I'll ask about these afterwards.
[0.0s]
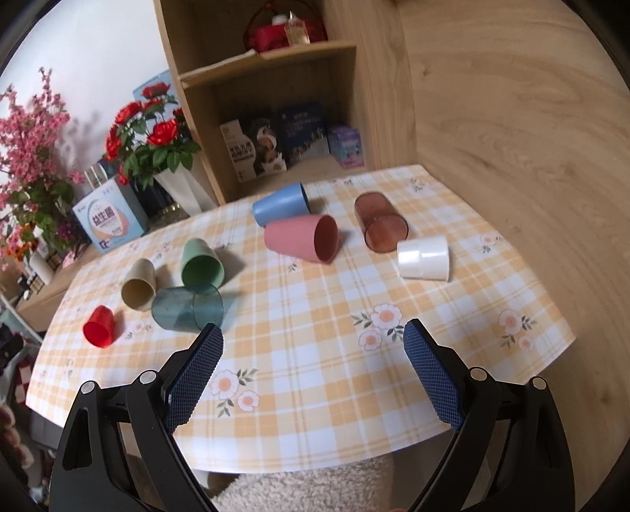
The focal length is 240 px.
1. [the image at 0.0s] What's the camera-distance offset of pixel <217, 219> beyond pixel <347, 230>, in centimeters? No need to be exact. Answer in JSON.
{"estimate_cm": 14}
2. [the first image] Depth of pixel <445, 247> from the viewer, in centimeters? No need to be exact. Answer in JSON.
{"estimate_cm": 27}
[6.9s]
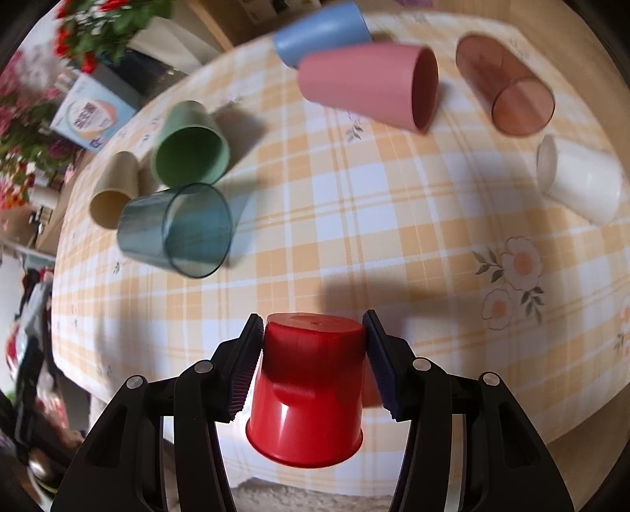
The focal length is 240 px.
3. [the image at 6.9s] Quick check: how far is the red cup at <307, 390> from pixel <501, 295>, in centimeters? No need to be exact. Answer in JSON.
{"estimate_cm": 13}
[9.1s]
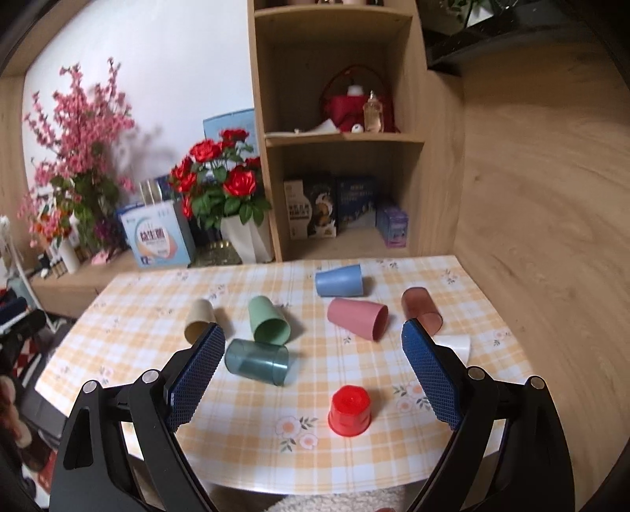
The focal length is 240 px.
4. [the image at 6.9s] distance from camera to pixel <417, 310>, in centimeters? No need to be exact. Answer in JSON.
{"estimate_cm": 14}
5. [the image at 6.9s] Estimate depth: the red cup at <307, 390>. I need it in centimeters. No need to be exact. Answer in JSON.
{"estimate_cm": 9}
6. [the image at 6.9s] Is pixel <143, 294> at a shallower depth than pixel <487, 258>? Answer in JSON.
{"estimate": false}
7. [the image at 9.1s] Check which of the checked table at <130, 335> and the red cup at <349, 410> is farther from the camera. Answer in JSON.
{"estimate": "checked table"}
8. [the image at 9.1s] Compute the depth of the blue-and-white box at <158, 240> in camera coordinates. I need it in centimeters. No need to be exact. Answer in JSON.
{"estimate_cm": 78}
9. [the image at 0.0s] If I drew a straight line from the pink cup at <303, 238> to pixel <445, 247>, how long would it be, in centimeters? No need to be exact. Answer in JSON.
{"estimate_cm": 19}
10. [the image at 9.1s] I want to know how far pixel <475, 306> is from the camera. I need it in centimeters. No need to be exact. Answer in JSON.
{"estimate_cm": 48}
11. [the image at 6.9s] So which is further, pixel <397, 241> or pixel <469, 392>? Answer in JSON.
{"estimate": "pixel <397, 241>"}
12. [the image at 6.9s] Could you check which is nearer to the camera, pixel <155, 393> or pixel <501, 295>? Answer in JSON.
{"estimate": "pixel <155, 393>"}
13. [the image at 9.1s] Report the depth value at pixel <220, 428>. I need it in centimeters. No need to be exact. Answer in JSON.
{"estimate_cm": 30}
